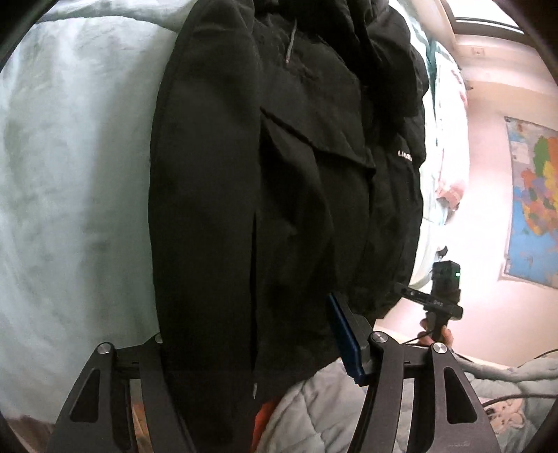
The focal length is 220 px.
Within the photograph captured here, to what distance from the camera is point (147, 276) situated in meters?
0.089

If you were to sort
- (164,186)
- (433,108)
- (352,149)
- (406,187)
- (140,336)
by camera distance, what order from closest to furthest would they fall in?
1. (164,186)
2. (140,336)
3. (352,149)
4. (406,187)
5. (433,108)

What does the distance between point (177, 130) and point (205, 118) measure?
1.2cm

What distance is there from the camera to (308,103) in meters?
0.123

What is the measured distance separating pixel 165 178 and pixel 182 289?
0.132ft

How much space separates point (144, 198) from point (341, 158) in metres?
0.136

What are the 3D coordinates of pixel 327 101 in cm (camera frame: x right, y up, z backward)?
(4.0, 10.5, -13.8)

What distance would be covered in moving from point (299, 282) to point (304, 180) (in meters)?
0.064

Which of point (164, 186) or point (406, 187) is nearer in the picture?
point (164, 186)

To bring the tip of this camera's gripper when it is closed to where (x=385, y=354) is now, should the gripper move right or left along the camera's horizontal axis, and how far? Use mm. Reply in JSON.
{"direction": "right", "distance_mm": 40}

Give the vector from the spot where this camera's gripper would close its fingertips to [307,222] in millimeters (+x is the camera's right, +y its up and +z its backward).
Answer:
(20, 45, 0)

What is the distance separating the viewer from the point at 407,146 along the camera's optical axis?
294 millimetres

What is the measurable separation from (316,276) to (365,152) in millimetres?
125

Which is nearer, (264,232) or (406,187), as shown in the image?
(264,232)

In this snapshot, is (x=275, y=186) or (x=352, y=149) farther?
(x=352, y=149)

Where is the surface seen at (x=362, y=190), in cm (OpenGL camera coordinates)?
(7.8, 4.3, -17.8)

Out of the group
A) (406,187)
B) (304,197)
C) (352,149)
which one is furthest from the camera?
(406,187)

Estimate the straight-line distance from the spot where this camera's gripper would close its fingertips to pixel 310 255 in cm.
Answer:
3.5

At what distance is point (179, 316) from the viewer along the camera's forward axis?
7.3cm

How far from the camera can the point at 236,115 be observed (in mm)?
77

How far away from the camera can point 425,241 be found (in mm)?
591

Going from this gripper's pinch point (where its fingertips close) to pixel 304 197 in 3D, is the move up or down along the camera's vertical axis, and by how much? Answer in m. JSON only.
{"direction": "up", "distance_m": 0.059}

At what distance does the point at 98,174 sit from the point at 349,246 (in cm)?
18.2

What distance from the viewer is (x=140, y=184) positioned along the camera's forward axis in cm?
8.2

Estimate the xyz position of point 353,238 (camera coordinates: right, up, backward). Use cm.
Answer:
(6.8, 0.1, -17.9)

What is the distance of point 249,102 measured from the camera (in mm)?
78

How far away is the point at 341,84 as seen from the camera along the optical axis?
145mm
